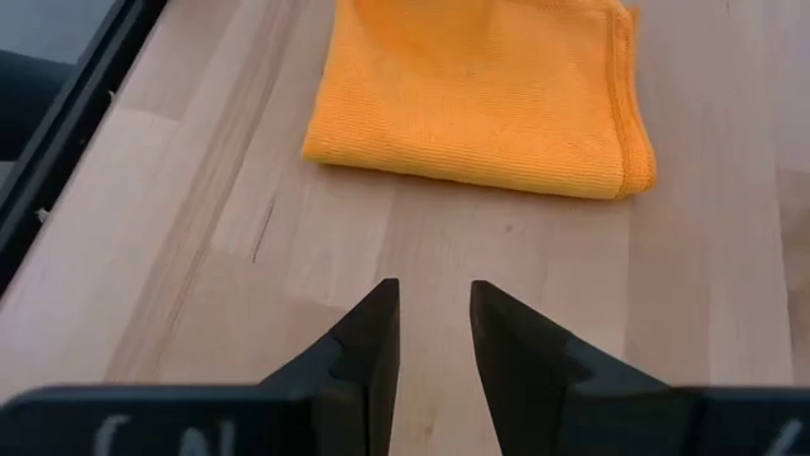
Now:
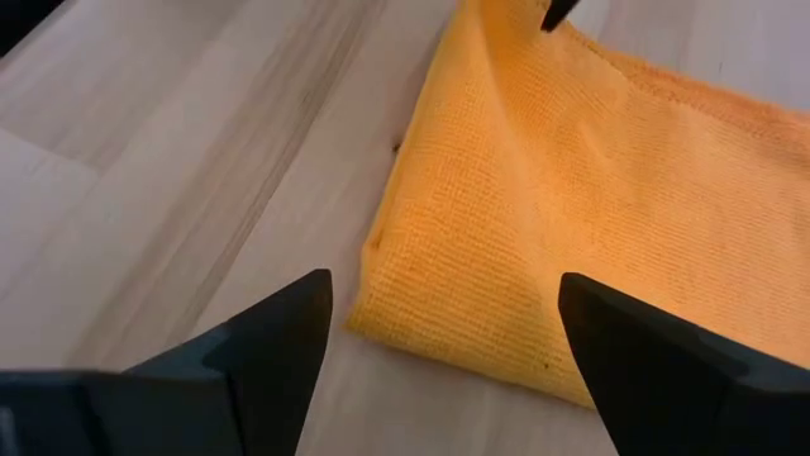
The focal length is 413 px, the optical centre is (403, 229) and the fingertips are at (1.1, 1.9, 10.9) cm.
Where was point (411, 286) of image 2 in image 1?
[328, 129]
